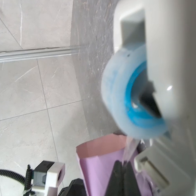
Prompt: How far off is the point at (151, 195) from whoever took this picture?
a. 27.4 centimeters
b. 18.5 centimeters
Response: b. 18.5 centimeters

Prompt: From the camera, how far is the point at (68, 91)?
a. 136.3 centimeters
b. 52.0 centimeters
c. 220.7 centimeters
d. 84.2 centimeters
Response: d. 84.2 centimeters

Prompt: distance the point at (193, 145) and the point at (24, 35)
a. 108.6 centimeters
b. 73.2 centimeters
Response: b. 73.2 centimeters

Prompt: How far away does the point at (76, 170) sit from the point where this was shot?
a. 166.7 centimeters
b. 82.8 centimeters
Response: b. 82.8 centimeters

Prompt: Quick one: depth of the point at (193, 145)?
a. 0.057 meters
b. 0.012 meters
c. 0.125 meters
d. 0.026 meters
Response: a. 0.057 meters

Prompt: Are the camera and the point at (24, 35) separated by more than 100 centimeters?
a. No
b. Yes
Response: a. No

